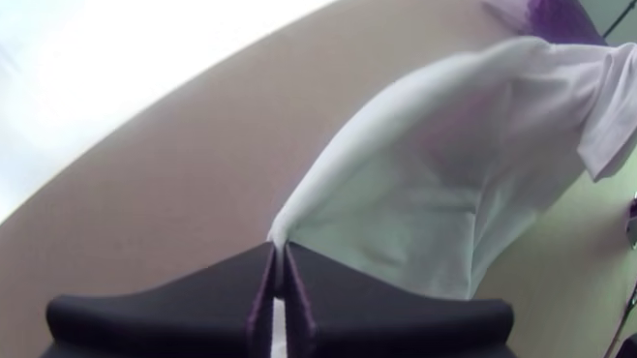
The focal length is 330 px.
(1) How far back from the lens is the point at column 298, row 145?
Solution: 15.1 inches
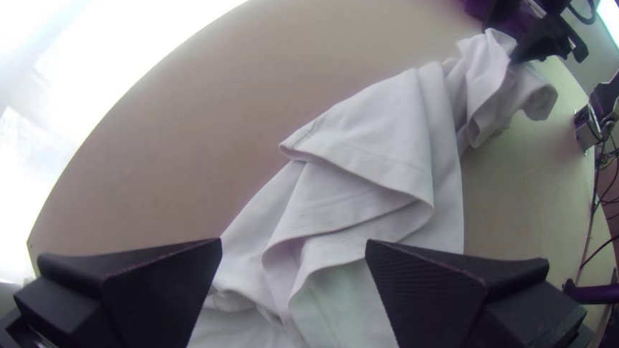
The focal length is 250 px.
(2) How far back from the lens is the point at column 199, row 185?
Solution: 9.6 inches
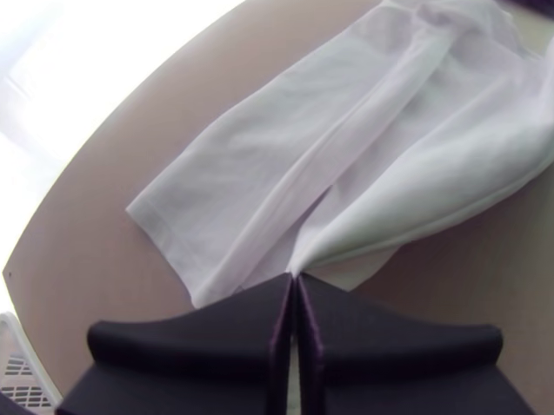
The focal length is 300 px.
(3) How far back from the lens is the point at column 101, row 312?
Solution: 10.9 inches
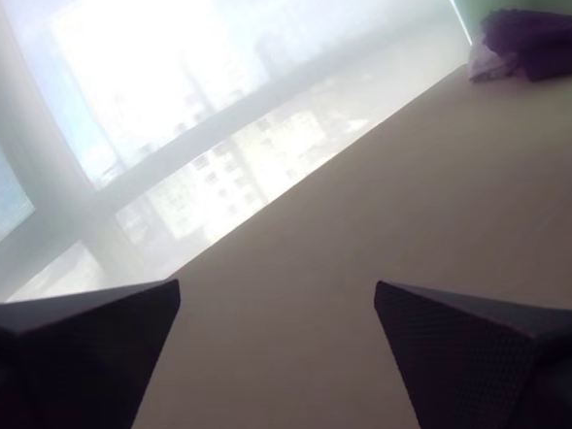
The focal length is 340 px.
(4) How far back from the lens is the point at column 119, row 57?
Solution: 22.4 inches
